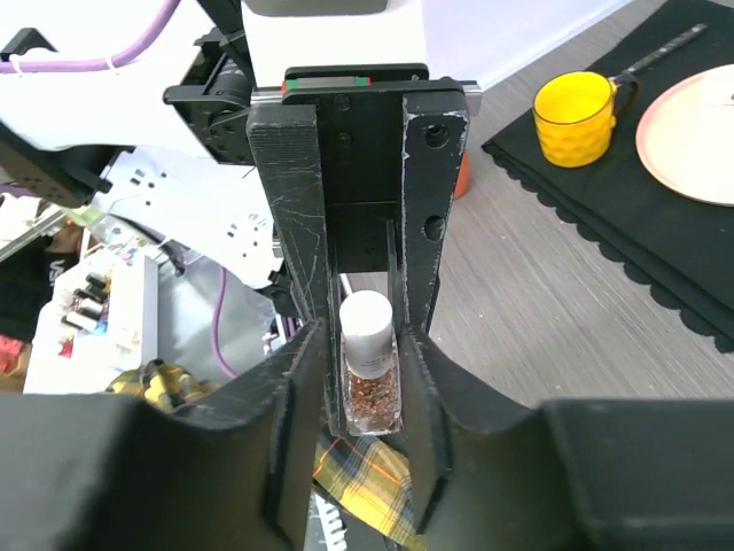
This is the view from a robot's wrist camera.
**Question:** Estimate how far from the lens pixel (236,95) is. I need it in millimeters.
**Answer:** 247

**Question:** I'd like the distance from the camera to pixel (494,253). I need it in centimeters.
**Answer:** 57.8

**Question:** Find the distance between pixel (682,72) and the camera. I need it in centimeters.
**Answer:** 57.7

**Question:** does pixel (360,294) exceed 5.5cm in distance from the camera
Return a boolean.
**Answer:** True

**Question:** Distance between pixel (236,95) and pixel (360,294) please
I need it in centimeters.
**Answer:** 16.9

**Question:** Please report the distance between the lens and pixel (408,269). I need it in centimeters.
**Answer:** 16.3

